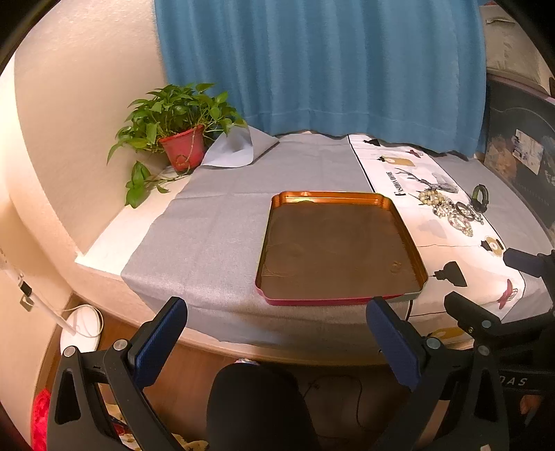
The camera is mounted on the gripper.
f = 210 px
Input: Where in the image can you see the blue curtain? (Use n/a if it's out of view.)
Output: (323, 62)
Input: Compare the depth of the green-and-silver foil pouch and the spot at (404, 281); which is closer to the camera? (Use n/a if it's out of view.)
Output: n/a
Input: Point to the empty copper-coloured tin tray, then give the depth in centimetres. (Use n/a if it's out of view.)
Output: (412, 257), 29.1 centimetres
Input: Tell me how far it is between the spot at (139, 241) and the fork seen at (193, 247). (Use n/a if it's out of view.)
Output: n/a
